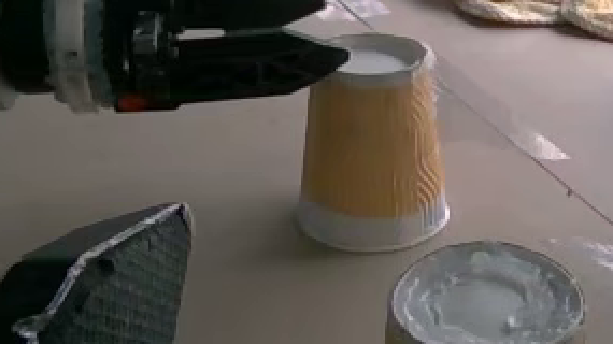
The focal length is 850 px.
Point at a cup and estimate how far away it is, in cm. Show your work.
Pixel: (373, 196)
Opposite edges: (373, 33), (373, 250)
Span in the image = 250 - 33 = 217 px
True span ≈ 10.1 cm
Depth = focal length * true span / span in the image = 850 * 10.1 / 217 = 39.6 cm
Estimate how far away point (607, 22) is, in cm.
67.1
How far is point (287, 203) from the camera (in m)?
0.431
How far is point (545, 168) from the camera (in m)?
0.461
